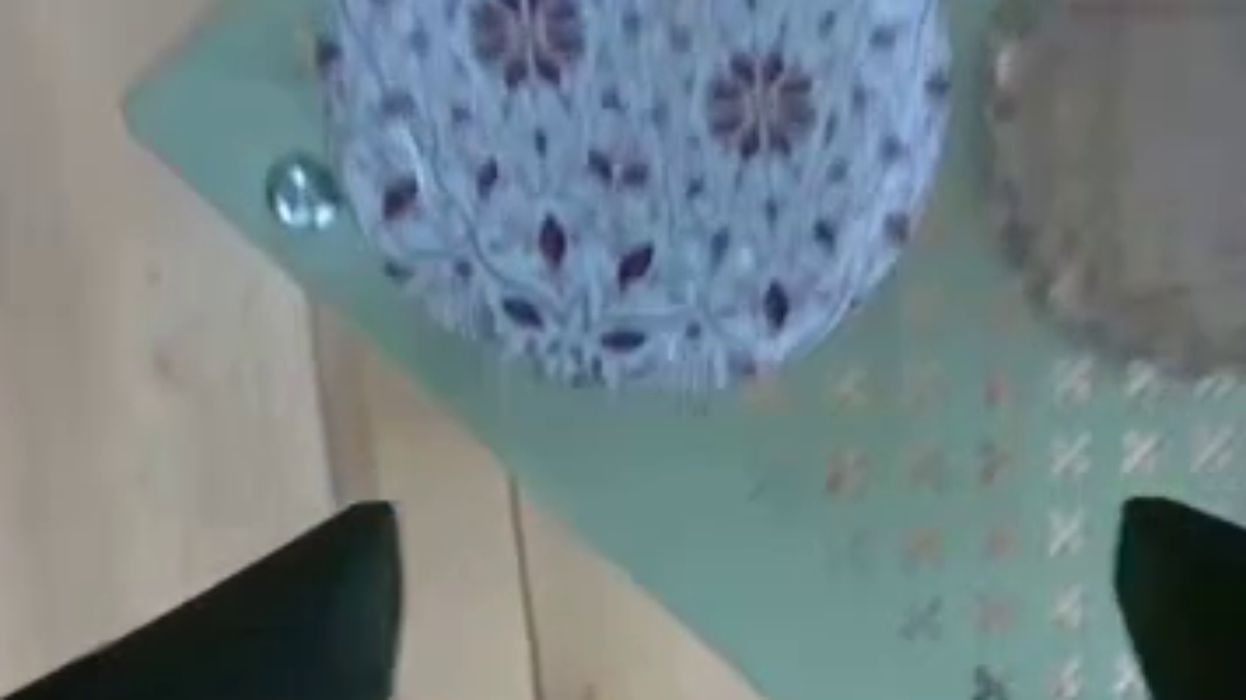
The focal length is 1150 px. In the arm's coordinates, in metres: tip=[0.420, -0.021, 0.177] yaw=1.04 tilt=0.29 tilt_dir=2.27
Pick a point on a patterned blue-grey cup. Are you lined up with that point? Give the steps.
Patterned blue-grey cup: pixel (631, 113)
Going straight down, the gripper lands at: (726, 480)
Offset right in the picture: about -0.013 m
Offset up in the picture: about 0.048 m
Picture right, in the arm's axes = (cos(yaw), sin(yaw)) = (cos(1.04), sin(1.04)) = (0.506, 0.862)
Picture up, in the arm's axes = (-sin(yaw), cos(yaw)) = (-0.862, 0.506)
Move = offset right * picture right + offset up * picture up = -0.013 * (0.506, 0.862) + 0.048 * (-0.862, 0.506) = (-0.048, 0.013) m
Goal = tip + move = (0.420, -0.021) + (-0.048, 0.013) = (0.372, -0.008) m
Length of the move = sqrt((-0.048)^2 + 0.013^2) = 0.050 m
Lined up (within 0.02 m)? 0.050 >= 0.02, so no
